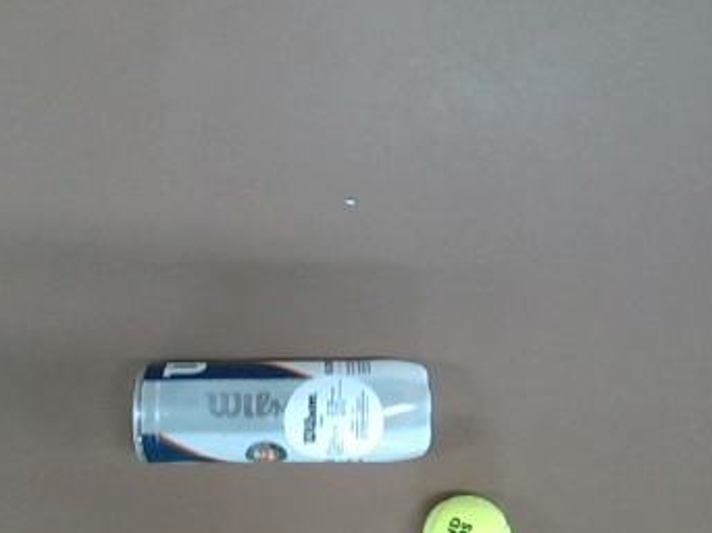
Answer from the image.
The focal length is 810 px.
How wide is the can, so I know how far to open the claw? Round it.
~7 cm
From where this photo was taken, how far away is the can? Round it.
~57 cm
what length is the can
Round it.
~21 cm
